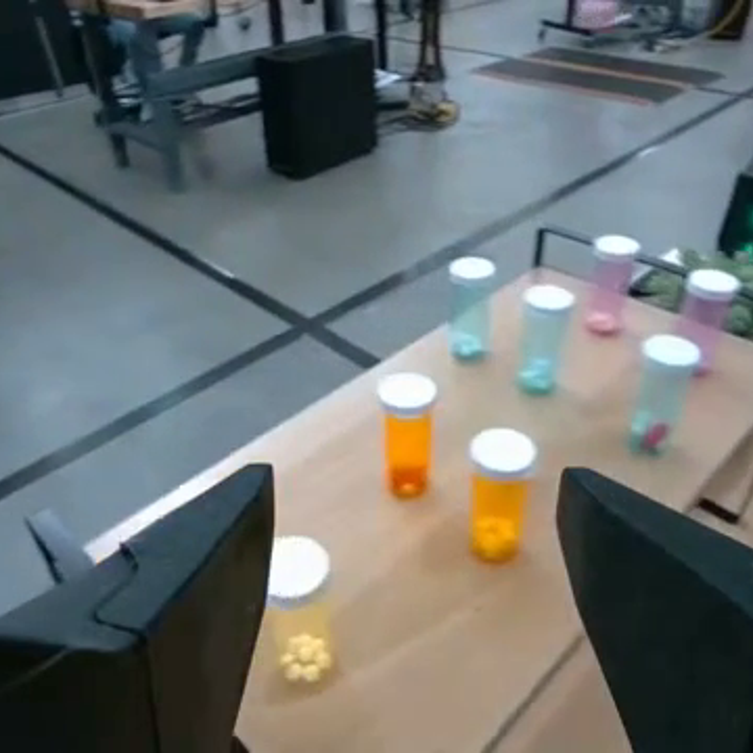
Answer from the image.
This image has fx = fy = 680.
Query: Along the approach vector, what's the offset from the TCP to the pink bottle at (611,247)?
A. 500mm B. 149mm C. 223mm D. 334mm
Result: D
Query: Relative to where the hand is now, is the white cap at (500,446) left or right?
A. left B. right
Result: B
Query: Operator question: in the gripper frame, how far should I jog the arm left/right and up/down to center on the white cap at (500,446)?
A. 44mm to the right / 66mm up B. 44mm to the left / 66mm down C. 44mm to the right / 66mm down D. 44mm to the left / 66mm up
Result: C
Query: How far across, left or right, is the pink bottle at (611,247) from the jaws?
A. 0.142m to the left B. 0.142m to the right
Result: B
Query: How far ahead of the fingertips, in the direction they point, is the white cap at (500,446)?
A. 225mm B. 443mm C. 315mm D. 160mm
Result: D
